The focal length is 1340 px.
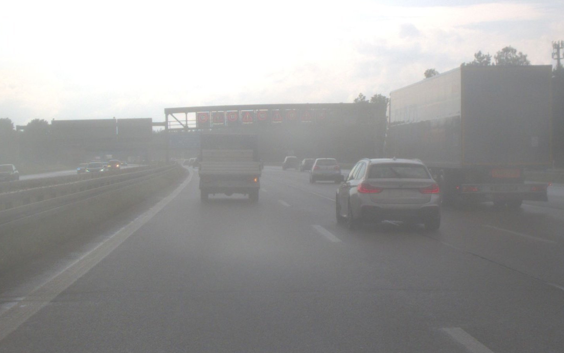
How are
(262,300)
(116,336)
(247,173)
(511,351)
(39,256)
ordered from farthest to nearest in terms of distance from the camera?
(247,173)
(39,256)
(262,300)
(116,336)
(511,351)

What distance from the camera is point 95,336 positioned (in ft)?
34.8

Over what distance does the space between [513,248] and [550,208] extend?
4.72 feet

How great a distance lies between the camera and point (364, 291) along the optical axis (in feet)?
47.2

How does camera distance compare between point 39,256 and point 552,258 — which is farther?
point 552,258

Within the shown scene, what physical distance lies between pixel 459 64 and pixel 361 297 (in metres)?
22.9

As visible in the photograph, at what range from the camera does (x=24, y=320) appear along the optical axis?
11.7 meters

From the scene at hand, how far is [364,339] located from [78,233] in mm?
14047

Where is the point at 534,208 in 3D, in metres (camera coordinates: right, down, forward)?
(6.78, 0.86, 36.31)

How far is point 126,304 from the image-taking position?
1281 centimetres

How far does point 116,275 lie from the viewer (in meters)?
16.1

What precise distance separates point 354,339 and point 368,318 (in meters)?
1.61

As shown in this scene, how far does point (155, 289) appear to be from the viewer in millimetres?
14507

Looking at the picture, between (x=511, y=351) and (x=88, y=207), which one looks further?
(x=88, y=207)

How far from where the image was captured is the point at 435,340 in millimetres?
10510

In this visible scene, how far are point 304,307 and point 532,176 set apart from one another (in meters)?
24.4

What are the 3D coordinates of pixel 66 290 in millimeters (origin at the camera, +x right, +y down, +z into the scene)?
(-2287, 1199, 14211)

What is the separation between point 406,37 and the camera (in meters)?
36.2

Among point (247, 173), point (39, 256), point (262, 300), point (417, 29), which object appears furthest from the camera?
point (247, 173)

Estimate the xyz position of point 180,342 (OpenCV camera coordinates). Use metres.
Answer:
(-0.81, 1.31, 10.73)

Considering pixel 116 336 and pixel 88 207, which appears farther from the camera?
pixel 88 207

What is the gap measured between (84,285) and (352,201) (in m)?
11.2

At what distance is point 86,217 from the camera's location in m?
27.4
